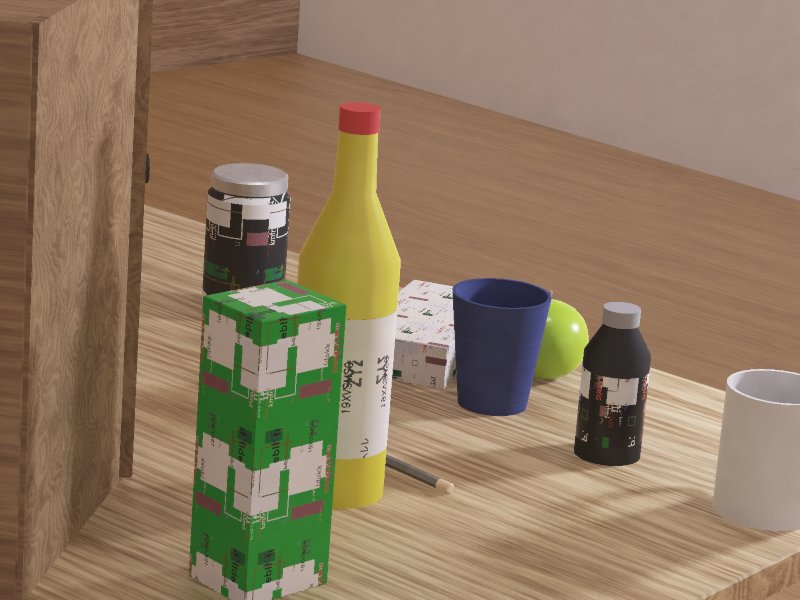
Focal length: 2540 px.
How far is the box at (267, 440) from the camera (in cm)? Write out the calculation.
Real span ≈ 9.6 cm
Endpoints: (196, 436), (336, 444)
Span in pixels = √((336 - 196)² + (444 - 436)²) = 140 px
Distance = focal length · real span / span in pixels = 2540 · 9.6 / 140 = 174.2 cm
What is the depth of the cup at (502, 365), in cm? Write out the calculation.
Real span ≈ 12.0 cm
Endpoints: (502, 279), (502, 415)
Span in pixels = 415 - 279 = 136 px
Distance = focal length · real span / span in pixels = 2540 · 12.0 / 136 = 224.1 cm
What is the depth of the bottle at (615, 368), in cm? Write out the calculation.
Real span ≈ 13.2 cm
Endpoints: (605, 465), (623, 302)
Span in pixels = √((623 - 605)² + (465 - 302)²) = 164 px
Distance = focal length · real span / span in pixels = 2540 · 13.2 / 164 = 204.4 cm
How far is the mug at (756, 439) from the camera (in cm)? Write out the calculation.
Real span ≈ 12.7 cm
Endpoints: (756, 369), (756, 528)
Span in pixels = 528 - 369 = 159 px
Distance = focal length · real span / span in pixels = 2540 · 12.7 / 159 = 202.9 cm
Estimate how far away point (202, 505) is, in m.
1.746
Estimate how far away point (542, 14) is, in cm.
564.0
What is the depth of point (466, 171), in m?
5.256
